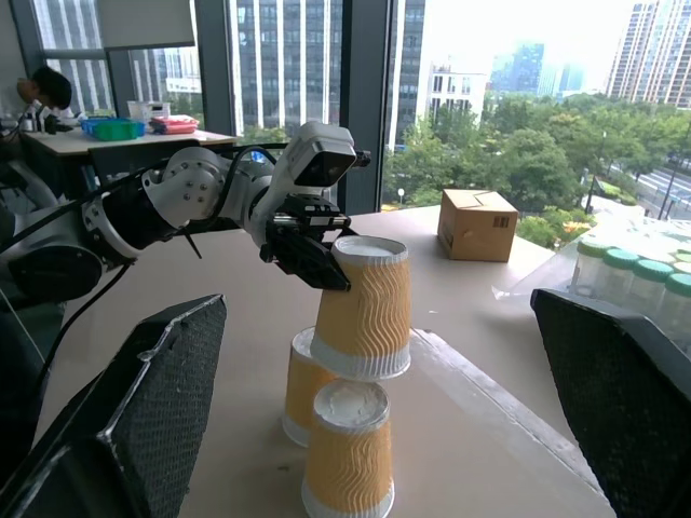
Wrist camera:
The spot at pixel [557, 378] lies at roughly 3.5 inches from the camera.
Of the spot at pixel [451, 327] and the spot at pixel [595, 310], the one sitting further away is the spot at pixel [451, 327].
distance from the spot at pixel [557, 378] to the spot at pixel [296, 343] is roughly 10.7 inches
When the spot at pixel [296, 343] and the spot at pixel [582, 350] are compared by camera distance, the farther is the spot at pixel [296, 343].
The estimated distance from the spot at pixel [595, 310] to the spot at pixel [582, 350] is 0.3 inches.
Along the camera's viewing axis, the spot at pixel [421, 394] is 16.4 inches out.
